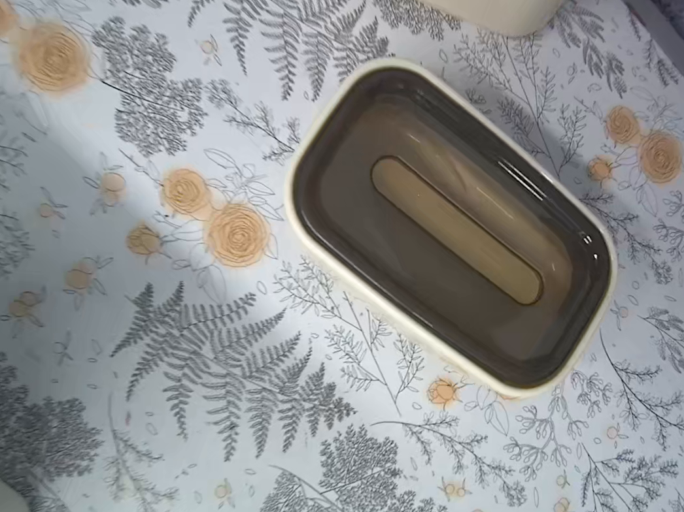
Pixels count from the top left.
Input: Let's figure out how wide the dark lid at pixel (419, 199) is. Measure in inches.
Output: 4.4 inches
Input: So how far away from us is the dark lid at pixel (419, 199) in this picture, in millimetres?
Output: 255 millimetres
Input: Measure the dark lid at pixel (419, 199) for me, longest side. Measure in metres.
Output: 0.191 metres
